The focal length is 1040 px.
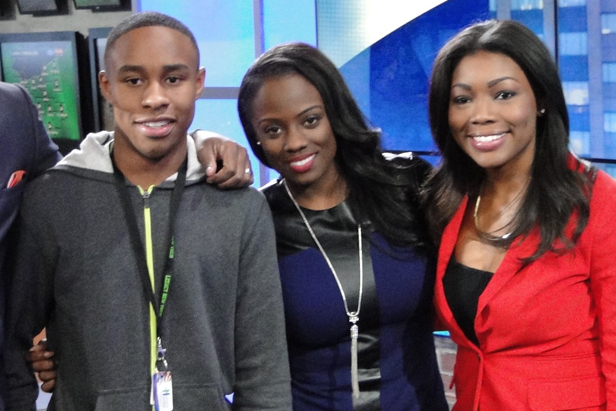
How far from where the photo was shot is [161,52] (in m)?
1.92

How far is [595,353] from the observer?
200cm

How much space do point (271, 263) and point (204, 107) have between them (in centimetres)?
388

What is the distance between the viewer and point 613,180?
2044 mm

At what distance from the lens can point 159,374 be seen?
6.02ft

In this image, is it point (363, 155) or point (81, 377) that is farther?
point (363, 155)

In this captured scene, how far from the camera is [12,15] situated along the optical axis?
28.4 ft

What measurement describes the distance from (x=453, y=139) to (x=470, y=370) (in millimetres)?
484

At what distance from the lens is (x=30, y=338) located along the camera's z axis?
6.41 ft

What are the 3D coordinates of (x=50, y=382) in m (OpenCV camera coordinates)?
(-0.50, 0.34, 1.99)

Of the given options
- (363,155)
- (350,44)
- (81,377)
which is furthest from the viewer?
(350,44)

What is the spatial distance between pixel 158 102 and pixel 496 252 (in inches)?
28.7

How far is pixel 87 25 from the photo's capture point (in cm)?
799

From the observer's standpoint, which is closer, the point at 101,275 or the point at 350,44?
the point at 101,275

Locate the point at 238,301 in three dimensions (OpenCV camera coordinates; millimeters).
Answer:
(-132, 180, 1956)

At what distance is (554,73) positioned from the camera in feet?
6.88

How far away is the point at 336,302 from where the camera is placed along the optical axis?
2.08 metres

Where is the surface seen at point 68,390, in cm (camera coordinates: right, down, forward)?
(-44, 34, 190)

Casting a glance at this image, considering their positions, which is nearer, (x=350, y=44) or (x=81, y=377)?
(x=81, y=377)

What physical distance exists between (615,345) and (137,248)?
0.89 meters

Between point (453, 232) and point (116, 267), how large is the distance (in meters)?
0.70

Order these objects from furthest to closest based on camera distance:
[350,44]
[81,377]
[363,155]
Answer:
[350,44] > [363,155] > [81,377]

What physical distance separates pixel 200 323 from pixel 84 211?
297 millimetres
